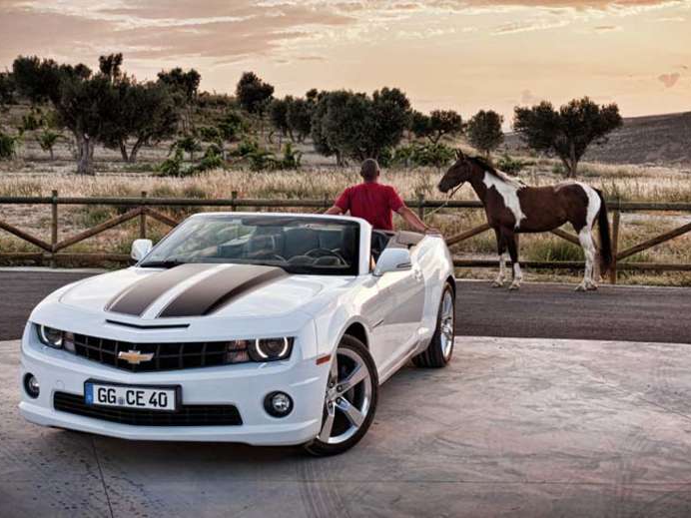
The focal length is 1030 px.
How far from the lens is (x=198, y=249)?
7.65 metres

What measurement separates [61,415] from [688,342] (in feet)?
24.1

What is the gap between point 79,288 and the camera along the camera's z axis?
22.1 ft

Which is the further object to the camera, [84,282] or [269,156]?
[269,156]

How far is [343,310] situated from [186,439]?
4.15ft

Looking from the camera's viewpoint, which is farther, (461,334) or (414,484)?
(461,334)

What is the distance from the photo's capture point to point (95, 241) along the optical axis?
895 inches

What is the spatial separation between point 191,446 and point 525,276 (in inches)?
489

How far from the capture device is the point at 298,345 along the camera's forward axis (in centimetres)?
584

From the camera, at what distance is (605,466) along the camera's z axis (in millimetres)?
6256

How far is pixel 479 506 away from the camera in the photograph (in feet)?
17.9

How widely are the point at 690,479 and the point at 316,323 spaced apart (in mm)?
2366

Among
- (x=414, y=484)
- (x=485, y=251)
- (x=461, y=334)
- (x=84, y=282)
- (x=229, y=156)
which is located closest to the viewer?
(x=414, y=484)

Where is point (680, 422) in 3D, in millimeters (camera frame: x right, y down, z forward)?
(2400, 1173, 7381)

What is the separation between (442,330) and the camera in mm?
9379

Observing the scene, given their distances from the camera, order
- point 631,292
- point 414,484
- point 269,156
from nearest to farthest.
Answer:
point 414,484 → point 631,292 → point 269,156

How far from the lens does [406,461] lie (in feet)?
20.6

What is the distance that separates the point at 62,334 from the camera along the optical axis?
6.17 meters

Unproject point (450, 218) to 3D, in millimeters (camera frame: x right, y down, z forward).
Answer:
(2841, -1104, 27817)

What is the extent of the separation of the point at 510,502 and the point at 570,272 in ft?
43.8

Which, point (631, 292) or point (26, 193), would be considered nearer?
point (631, 292)

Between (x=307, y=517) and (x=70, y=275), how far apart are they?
12635mm

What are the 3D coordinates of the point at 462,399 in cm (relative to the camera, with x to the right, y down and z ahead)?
(91, 109, 800)
